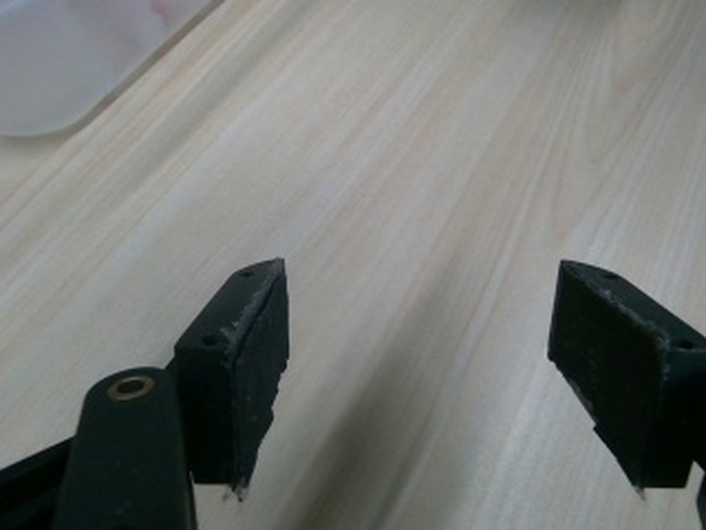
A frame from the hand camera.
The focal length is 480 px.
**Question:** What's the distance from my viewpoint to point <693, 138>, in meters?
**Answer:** 0.189 m

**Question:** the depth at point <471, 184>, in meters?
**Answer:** 0.170 m

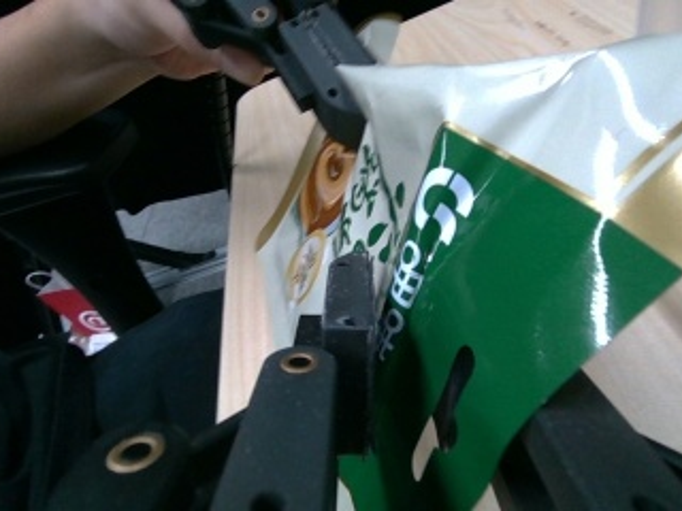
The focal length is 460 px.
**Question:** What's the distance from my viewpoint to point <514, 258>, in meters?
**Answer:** 0.065 m

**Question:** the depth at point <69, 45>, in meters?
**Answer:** 0.277 m

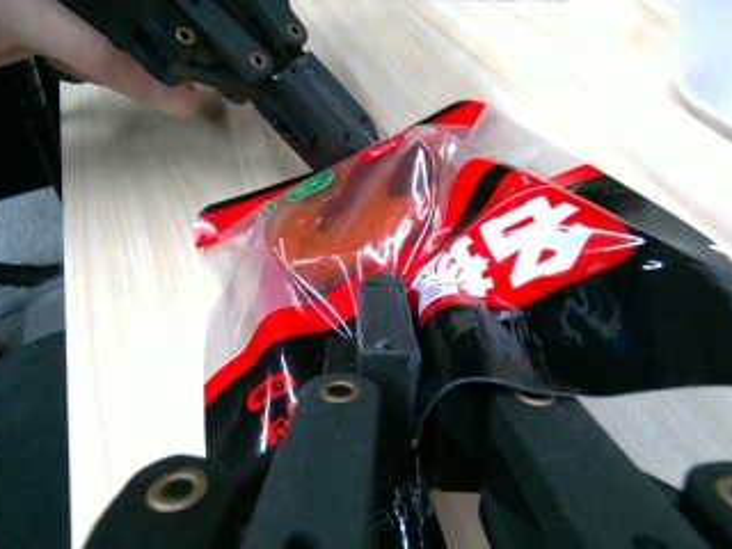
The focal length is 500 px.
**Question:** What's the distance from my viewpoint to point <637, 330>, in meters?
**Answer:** 0.077 m

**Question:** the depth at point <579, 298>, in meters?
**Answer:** 0.083 m

